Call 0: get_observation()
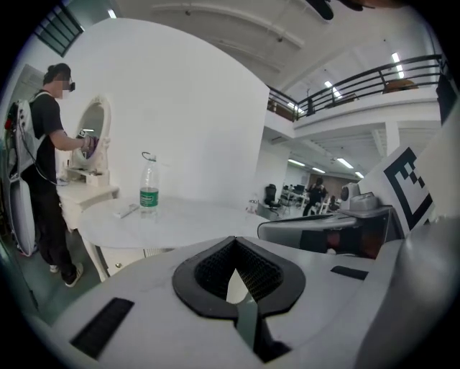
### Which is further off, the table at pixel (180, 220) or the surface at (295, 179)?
That's the surface at (295, 179).

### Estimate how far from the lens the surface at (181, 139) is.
About 76.7 cm.

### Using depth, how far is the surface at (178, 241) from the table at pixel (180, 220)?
Around 17.9 cm, point to point.

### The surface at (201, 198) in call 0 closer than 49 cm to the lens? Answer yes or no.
no

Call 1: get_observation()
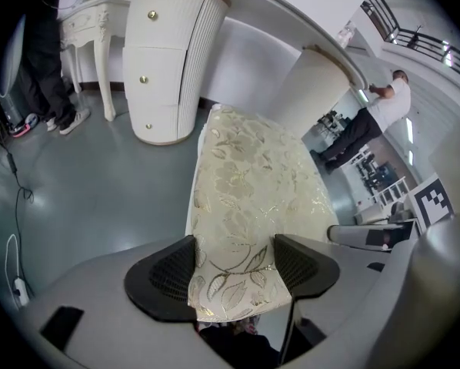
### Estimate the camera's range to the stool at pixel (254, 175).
It's 11.8 cm away.

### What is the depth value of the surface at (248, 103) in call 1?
I'd estimate 82.8 cm.

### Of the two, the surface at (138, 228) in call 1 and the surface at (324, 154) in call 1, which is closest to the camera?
Should be the surface at (138, 228) in call 1.

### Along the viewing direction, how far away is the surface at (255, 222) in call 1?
Somewhere near 9.8 cm.

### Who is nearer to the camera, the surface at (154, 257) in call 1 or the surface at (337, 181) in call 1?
The surface at (154, 257) in call 1, it seems.

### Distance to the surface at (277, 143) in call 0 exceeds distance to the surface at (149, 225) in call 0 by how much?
Just about 312.9 cm.

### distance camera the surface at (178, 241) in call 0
About 38.0 cm.

